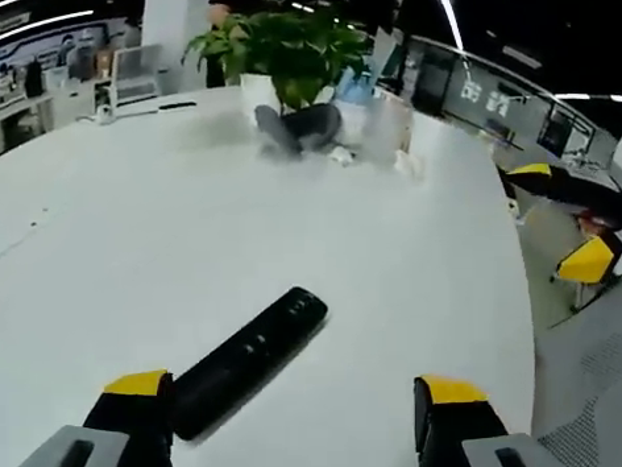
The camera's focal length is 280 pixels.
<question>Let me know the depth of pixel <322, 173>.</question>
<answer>Approx. 17.8 in</answer>
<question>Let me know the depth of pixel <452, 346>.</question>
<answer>Approx. 8.7 in</answer>
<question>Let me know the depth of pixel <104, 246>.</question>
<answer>Approx. 9.5 in</answer>
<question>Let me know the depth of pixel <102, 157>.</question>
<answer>Approx. 15.8 in</answer>
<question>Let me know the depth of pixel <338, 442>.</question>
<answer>Approx. 5.7 in</answer>
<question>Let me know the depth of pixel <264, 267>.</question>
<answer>Approx. 10.4 in</answer>
